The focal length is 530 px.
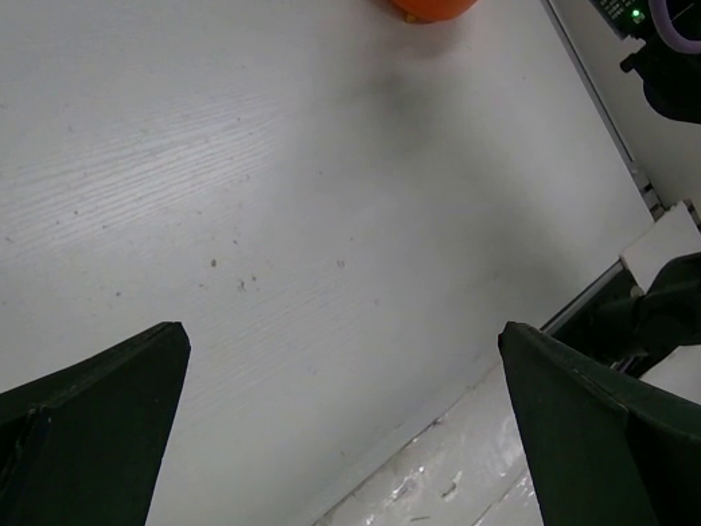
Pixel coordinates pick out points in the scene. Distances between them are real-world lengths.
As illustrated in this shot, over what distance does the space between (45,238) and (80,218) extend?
26 mm

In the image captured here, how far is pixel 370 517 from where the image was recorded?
408 mm

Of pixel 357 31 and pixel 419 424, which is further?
pixel 357 31

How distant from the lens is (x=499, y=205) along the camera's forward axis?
1.861ft

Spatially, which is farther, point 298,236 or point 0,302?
point 298,236

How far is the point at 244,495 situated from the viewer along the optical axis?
369 mm

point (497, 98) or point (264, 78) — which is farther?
point (497, 98)

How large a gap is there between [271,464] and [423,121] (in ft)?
1.177

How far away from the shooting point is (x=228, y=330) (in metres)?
0.393

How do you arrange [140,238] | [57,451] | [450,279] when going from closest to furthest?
[57,451] → [140,238] → [450,279]

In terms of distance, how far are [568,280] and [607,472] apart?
548 millimetres

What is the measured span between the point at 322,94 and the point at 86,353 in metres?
0.296

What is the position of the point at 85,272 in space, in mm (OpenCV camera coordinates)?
(-178, 6, 357)

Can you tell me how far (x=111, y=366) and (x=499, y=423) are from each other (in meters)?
0.446

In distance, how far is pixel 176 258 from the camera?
0.388 meters

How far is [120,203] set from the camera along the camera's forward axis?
1.243ft

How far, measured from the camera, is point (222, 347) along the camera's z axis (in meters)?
0.388

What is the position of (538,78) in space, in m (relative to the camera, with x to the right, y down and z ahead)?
(0.237, -0.231, 0.657)

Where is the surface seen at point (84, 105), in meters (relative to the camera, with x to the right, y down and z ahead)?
(-0.192, -0.113, 0.384)

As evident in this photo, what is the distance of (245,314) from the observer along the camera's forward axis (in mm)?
403

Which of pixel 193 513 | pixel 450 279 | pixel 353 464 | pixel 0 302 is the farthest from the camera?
pixel 450 279

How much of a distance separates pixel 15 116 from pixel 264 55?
203 millimetres

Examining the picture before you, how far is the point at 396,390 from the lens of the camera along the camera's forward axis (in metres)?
0.450
